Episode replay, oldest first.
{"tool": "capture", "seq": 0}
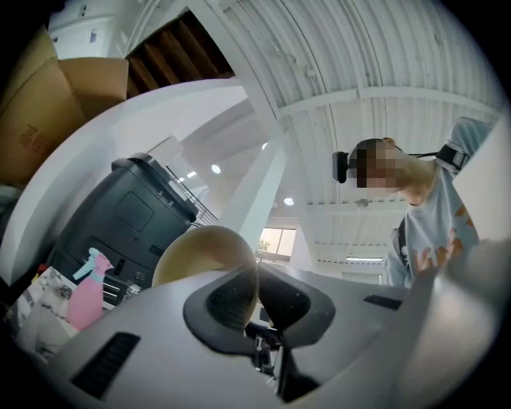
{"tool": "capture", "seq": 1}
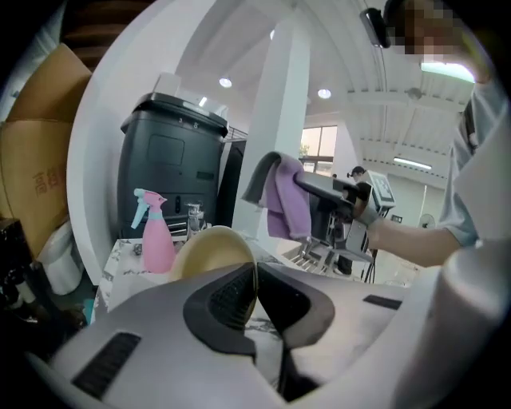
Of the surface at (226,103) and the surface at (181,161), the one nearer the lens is the surface at (181,161).
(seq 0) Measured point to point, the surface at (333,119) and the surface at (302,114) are 0.42 m apart.
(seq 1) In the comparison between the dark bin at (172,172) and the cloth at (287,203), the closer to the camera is the cloth.
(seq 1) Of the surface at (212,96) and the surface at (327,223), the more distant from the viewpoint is the surface at (212,96).
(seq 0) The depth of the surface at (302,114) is 1.34 m.
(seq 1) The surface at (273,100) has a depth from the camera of 0.51 m.
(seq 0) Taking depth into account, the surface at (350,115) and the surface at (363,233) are 2.83 m apart.
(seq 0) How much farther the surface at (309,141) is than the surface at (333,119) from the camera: 0.37 m.
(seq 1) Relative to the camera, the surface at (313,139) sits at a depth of 4.98 m.
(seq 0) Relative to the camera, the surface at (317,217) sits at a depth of 2.75 m.
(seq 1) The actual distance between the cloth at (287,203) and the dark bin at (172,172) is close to 0.55 m.
